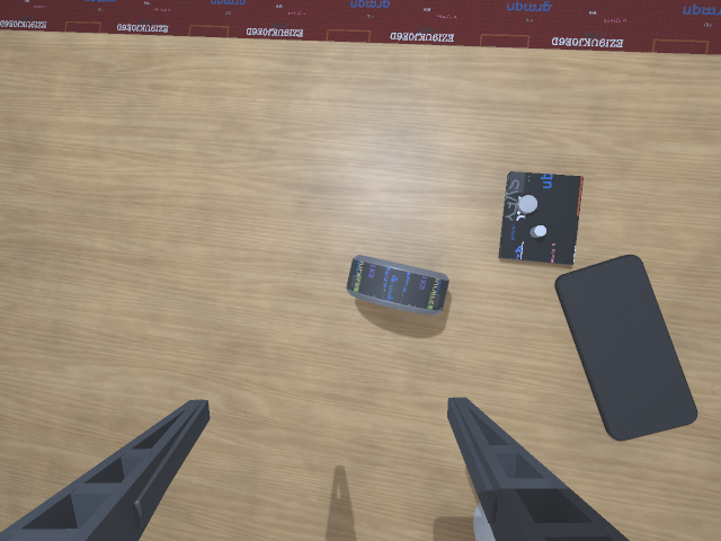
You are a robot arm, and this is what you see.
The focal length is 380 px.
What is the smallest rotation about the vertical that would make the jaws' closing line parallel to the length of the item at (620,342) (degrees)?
72
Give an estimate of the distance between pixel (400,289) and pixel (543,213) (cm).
15.9
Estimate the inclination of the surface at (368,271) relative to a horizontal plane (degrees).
32
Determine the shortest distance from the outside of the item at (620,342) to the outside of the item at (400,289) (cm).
10.3
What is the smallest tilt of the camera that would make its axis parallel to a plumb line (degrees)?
8
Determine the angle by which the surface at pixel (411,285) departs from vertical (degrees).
73
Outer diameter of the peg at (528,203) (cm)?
1.6
